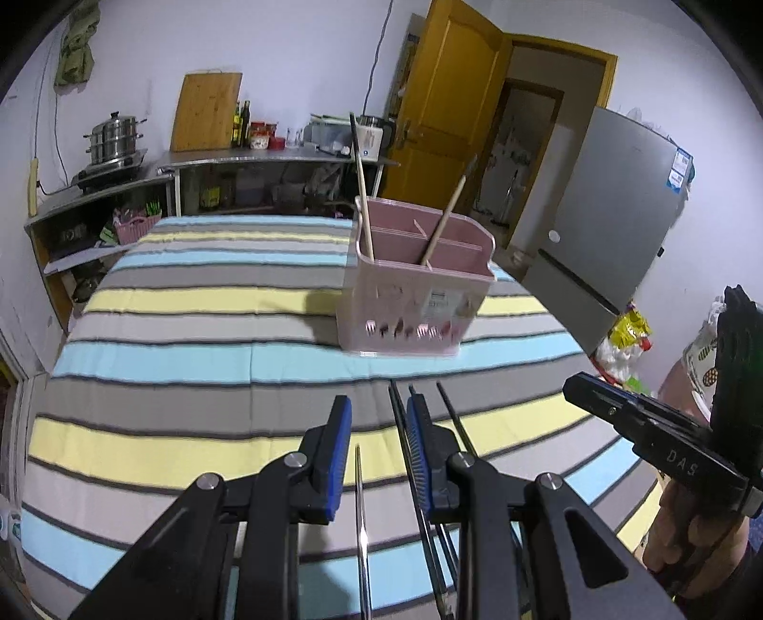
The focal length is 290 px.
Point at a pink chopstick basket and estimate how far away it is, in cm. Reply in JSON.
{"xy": [398, 306], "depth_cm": 28.1}
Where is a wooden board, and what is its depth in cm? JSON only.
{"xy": [205, 110], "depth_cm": 94.7}
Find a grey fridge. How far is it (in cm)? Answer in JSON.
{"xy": [568, 276], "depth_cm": 105.2}
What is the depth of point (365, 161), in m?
1.254
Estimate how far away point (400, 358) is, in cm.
31.6
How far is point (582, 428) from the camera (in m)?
0.287
